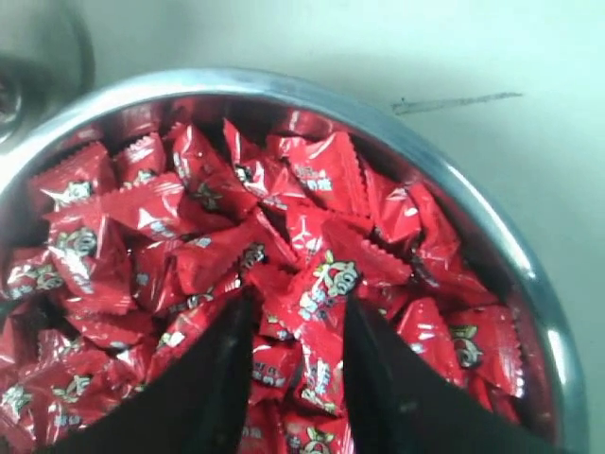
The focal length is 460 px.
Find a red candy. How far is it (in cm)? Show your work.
Pixel: (484, 335)
Edge pixels: (476, 309), (498, 387)
Size in pixels = √((498 − 476)² + (387 − 309)²) = 81 px
Physical size ≈ 2.5 cm
Depth = focal length × physical size ÷ size in pixels = 460 × 2.5 ÷ 81 = 14.2 cm
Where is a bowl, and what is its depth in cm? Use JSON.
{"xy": [266, 101], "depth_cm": 14.2}
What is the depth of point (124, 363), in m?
0.169
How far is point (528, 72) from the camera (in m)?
0.157
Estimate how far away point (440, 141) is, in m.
0.167
